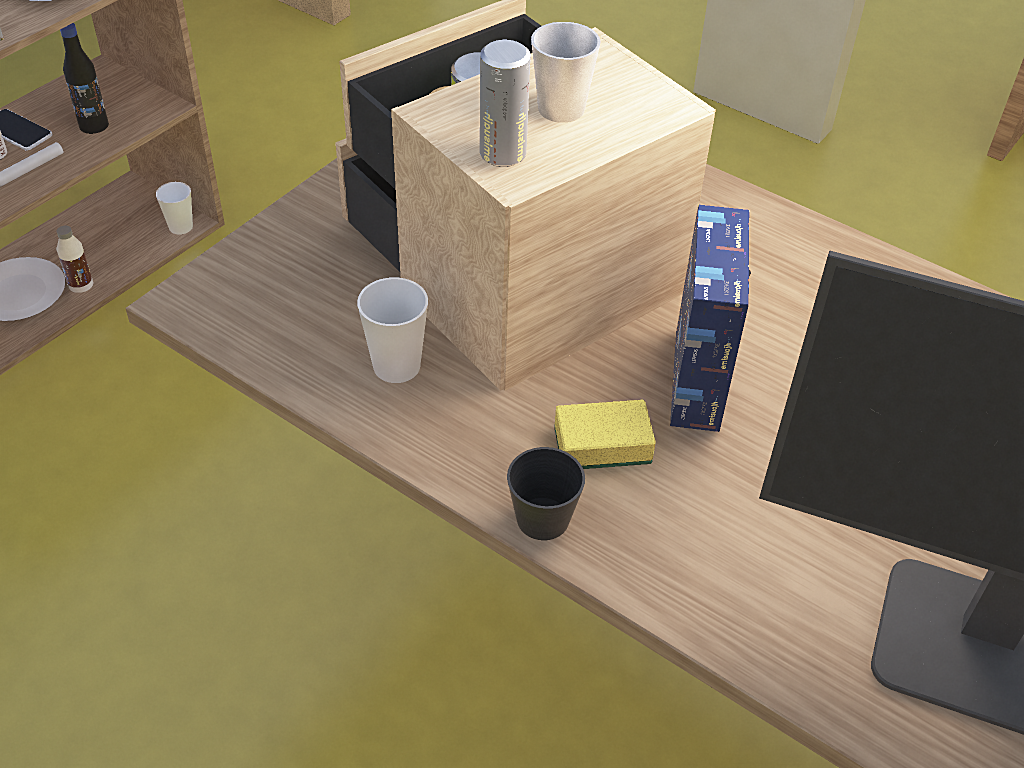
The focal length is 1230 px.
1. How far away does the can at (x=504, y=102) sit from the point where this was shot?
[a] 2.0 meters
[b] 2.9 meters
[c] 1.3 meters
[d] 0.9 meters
[c]
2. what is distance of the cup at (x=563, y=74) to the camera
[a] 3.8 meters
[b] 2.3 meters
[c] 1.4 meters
[c]
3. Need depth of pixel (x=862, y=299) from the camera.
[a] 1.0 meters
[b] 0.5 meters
[a]
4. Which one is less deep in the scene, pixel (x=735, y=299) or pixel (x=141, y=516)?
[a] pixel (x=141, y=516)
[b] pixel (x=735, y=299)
[b]
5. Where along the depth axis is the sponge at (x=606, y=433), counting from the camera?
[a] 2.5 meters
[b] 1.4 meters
[b]
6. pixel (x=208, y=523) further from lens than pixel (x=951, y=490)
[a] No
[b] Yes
[b]
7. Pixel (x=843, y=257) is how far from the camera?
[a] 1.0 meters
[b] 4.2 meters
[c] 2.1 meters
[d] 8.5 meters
[a]
